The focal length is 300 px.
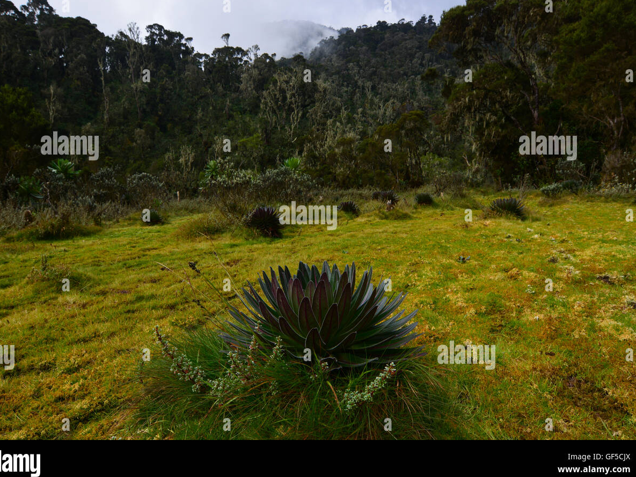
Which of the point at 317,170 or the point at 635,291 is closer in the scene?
the point at 635,291

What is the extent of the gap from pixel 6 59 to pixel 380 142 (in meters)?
48.5

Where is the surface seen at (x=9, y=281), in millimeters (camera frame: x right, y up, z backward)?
(-4173, -588, -3912)

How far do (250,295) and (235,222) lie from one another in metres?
6.28

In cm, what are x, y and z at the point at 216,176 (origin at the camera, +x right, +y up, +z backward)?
(-507, 309, -1480)

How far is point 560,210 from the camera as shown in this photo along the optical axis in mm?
9197

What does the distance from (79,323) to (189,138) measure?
4549cm

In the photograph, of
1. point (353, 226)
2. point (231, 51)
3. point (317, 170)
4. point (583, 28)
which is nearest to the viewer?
point (353, 226)

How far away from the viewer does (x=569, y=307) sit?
2869 millimetres

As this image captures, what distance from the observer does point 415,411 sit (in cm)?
148

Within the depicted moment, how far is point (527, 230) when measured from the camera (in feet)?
20.9

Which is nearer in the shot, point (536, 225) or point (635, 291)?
point (635, 291)

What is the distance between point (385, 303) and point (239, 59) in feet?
242

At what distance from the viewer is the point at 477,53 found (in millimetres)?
19473

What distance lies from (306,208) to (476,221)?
6.14 metres

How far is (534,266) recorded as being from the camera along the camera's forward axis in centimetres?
402

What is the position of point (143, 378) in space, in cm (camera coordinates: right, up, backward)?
(-107, -85, -178)

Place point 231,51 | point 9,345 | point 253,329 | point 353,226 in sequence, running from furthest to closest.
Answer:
point 231,51, point 353,226, point 9,345, point 253,329

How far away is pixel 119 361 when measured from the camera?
216cm

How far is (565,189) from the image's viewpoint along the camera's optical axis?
12566mm

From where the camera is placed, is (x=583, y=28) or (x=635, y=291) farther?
(x=583, y=28)

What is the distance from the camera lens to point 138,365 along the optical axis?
1.81m

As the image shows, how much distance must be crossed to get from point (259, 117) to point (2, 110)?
121 feet
